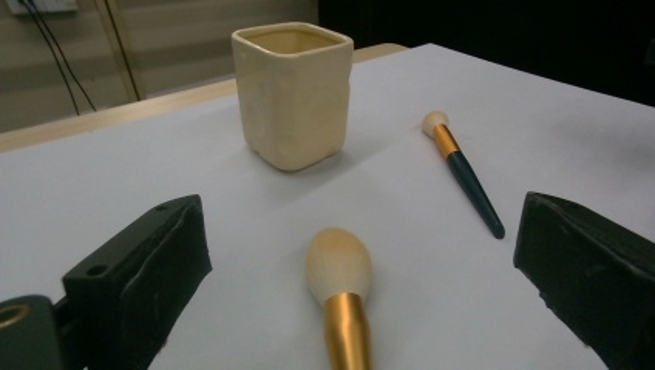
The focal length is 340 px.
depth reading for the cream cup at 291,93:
25.5cm
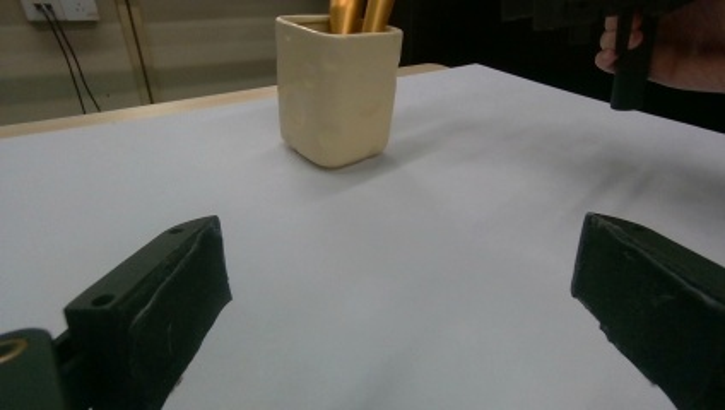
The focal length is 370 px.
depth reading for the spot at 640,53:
31.0cm
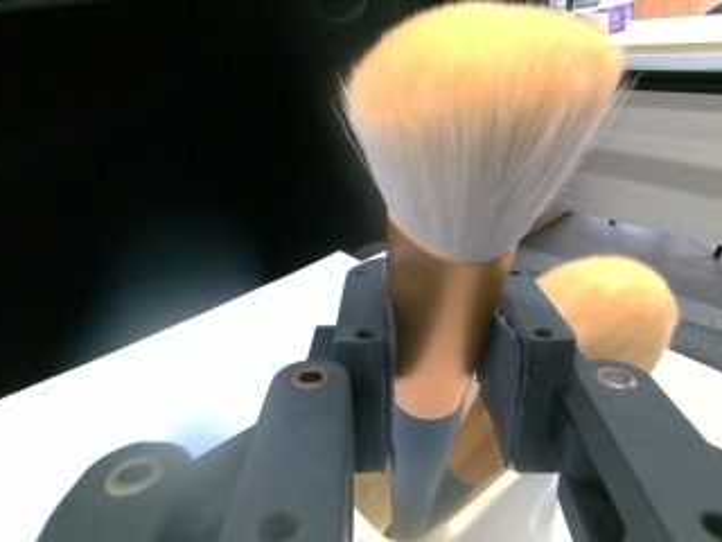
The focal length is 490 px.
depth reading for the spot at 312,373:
7.5cm
